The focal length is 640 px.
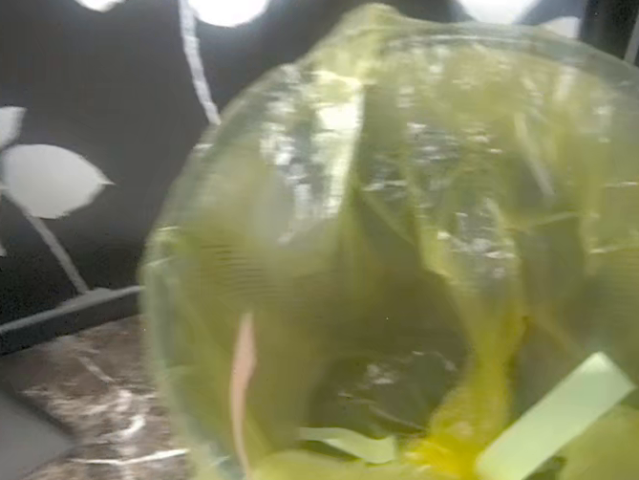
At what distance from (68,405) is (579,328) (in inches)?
16.45

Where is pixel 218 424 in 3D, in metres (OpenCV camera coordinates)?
(-0.039, 0.065, 0.235)

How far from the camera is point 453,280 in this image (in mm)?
389

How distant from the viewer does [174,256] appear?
0.909 ft

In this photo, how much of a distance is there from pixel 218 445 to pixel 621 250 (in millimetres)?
213

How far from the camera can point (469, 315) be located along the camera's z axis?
0.40 m

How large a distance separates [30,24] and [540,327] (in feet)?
1.22

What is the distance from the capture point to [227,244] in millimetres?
315

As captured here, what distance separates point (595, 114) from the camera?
30.1 centimetres

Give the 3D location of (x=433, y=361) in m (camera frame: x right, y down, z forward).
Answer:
(0.087, 0.090, 0.507)

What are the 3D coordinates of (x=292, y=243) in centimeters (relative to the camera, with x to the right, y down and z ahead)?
(-1.5, 0.3, 34.0)

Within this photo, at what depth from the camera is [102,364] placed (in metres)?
0.57

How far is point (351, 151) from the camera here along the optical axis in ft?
1.10

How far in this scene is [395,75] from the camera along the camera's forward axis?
328 millimetres

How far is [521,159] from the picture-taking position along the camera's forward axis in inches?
13.54

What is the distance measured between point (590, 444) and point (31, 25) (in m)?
0.39

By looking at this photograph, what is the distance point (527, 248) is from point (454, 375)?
5.83 inches
